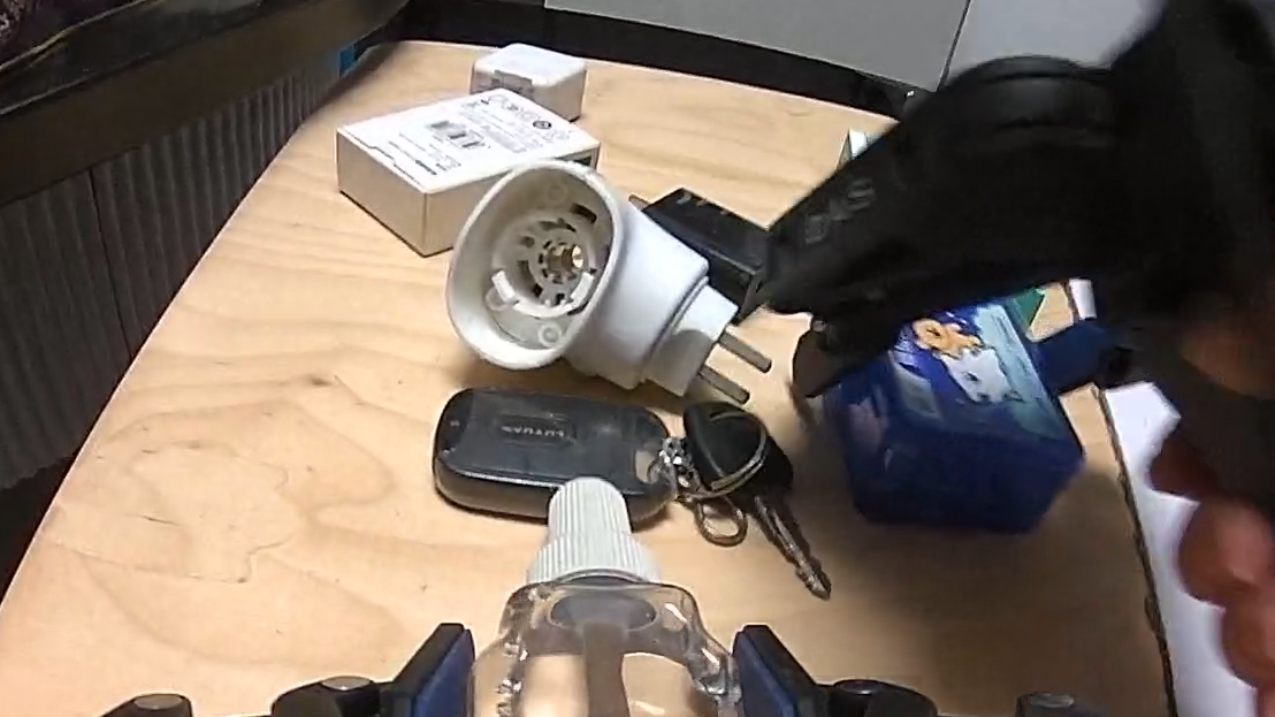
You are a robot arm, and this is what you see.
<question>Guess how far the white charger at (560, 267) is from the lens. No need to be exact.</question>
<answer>22 centimeters</answer>
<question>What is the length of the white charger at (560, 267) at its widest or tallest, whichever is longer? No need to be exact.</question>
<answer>7 centimeters</answer>
